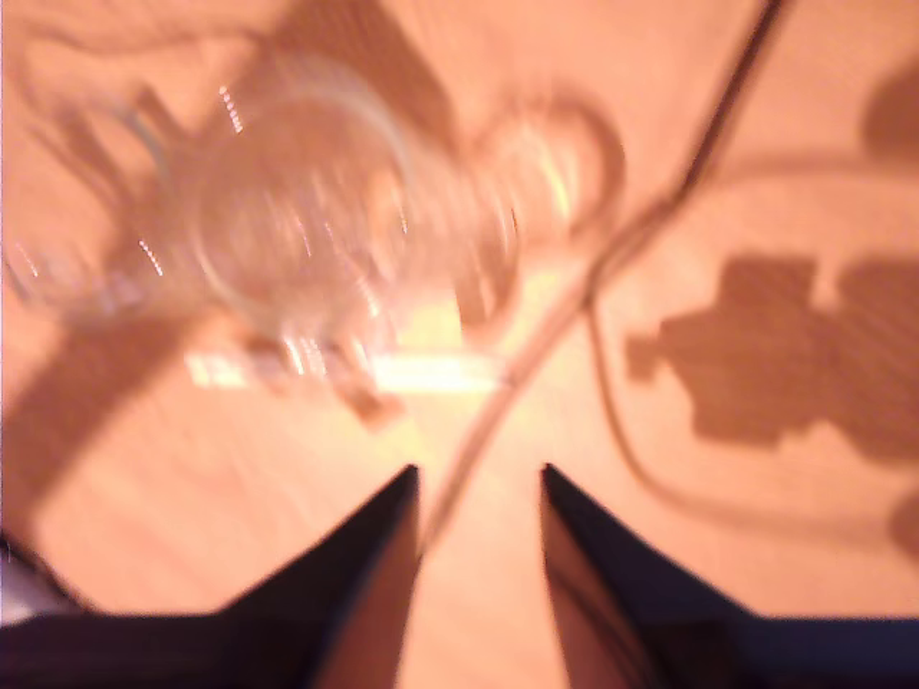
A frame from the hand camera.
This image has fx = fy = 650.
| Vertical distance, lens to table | 25 centimetres |
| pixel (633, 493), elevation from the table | 0 centimetres |
